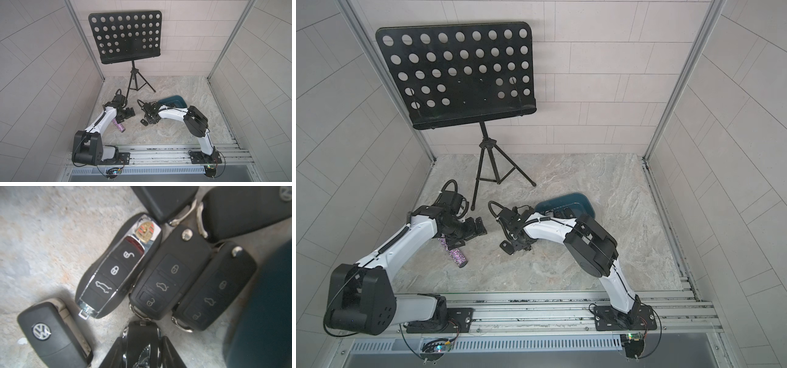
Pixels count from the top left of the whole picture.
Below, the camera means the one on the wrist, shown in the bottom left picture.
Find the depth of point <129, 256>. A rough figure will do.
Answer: 71mm.
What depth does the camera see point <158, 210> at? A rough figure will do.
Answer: 68mm.
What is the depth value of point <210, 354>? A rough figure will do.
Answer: 105mm.
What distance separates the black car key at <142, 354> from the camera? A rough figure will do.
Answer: 77mm.
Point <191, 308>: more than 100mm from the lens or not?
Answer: No.
